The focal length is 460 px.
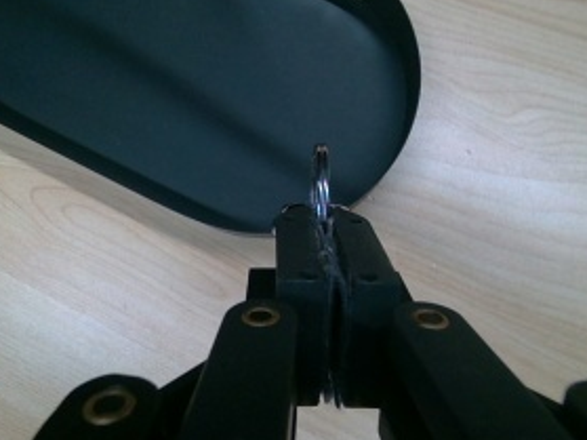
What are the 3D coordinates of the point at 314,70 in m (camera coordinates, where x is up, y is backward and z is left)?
(0.080, -0.248, -0.011)

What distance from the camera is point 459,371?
2.42 inches

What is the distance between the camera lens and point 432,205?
0.785 feet

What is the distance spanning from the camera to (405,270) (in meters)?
0.236

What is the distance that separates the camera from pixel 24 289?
24.5 cm

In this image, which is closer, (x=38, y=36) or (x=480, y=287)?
(x=480, y=287)

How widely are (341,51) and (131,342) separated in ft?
0.629

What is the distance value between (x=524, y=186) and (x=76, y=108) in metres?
0.245

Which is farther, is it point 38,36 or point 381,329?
point 38,36

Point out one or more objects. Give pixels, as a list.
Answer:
- thin metal key ring (320, 182)

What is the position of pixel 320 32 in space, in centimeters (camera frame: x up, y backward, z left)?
(10.2, -25.1, -1.5)

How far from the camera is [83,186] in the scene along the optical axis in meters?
0.250

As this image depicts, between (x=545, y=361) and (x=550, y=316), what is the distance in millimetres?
22

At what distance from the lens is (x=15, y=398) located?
0.237 meters

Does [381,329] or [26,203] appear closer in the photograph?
[381,329]

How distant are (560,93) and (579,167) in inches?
1.59

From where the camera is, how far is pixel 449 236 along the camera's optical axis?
23.7cm

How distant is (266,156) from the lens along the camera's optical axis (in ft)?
0.801
